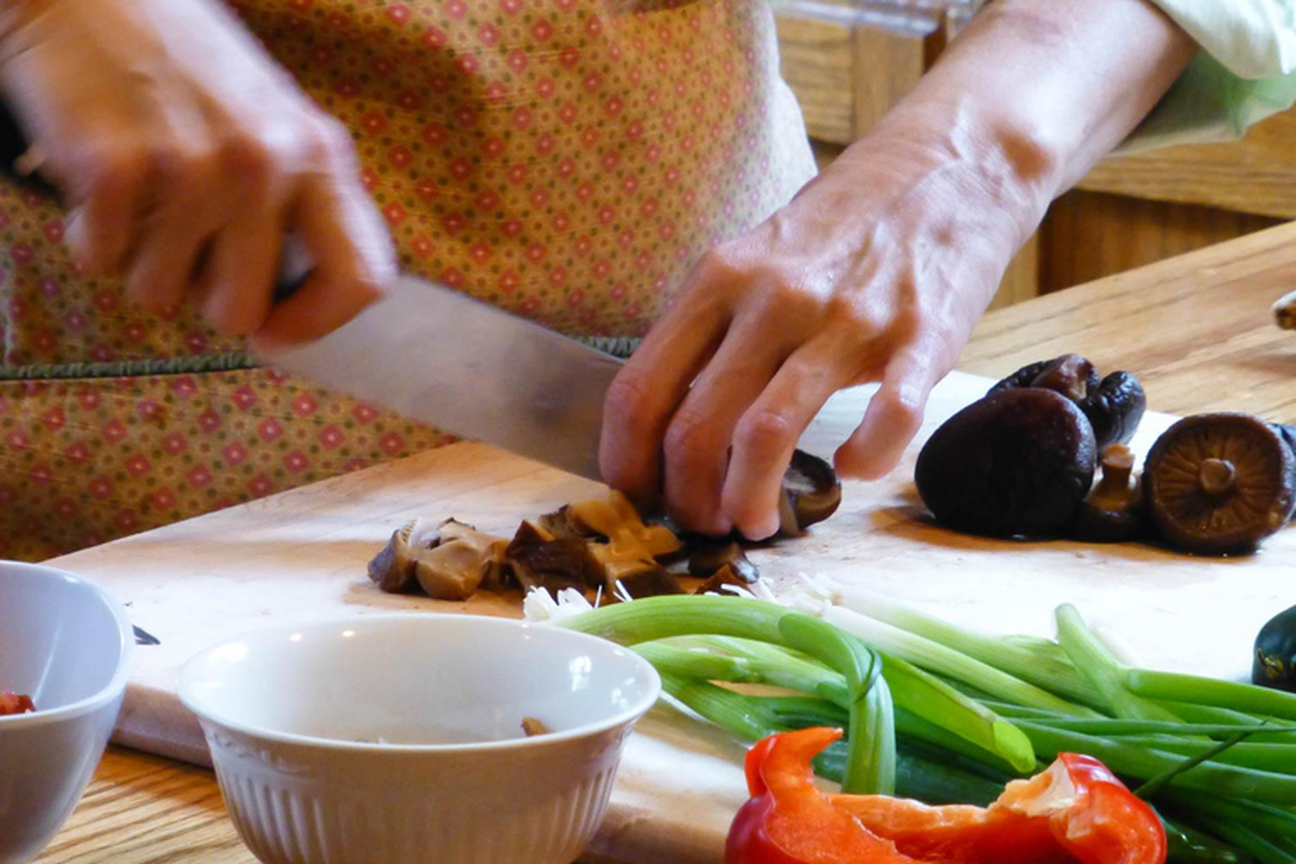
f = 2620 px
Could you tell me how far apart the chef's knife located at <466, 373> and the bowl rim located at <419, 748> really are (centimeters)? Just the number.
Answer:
32.5
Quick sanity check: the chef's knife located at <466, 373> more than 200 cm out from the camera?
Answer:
No.
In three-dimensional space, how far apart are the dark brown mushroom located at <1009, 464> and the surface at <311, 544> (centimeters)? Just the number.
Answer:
26.1
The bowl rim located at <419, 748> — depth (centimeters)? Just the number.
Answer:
64.4
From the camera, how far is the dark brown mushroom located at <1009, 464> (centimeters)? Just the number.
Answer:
97.2
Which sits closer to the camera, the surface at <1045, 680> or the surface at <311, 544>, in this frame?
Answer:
surface at <1045, 680>
